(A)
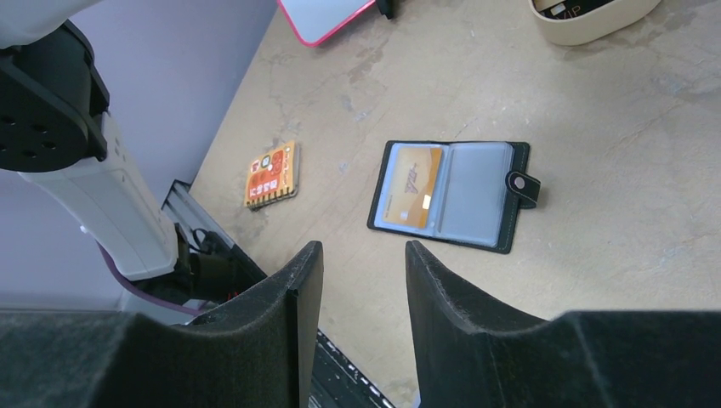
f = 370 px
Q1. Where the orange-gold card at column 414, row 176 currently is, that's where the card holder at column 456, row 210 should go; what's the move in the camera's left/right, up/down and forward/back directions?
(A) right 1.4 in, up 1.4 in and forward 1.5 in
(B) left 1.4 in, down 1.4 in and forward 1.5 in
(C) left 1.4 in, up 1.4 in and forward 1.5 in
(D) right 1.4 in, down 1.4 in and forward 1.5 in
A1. (C) left 1.4 in, up 1.4 in and forward 1.5 in

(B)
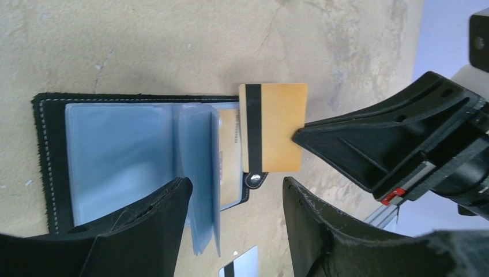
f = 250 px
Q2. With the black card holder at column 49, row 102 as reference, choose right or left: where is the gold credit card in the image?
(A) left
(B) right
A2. (B) right

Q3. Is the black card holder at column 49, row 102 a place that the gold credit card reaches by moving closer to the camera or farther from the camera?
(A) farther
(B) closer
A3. (B) closer

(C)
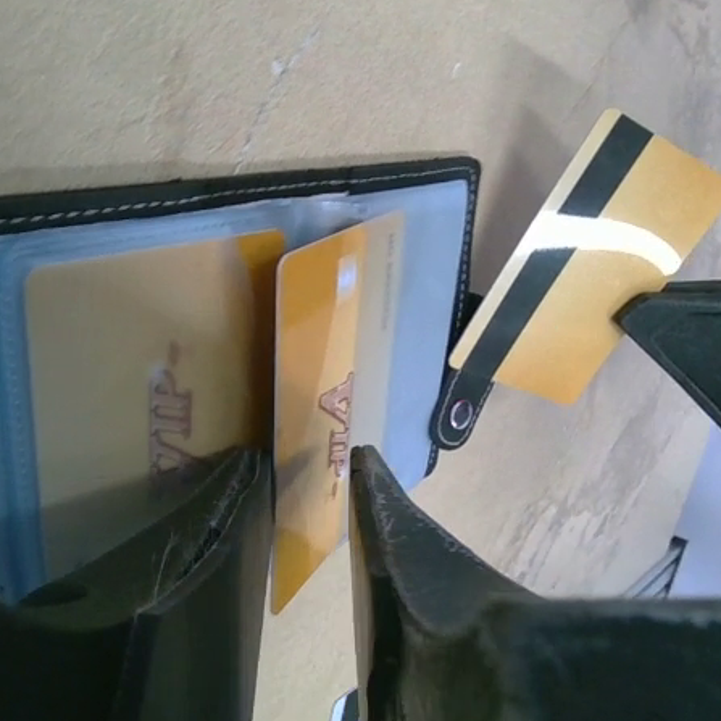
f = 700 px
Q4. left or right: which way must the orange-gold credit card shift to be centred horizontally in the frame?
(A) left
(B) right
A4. (A) left

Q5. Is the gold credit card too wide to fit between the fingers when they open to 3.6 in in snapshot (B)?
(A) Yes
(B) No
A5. (B) No

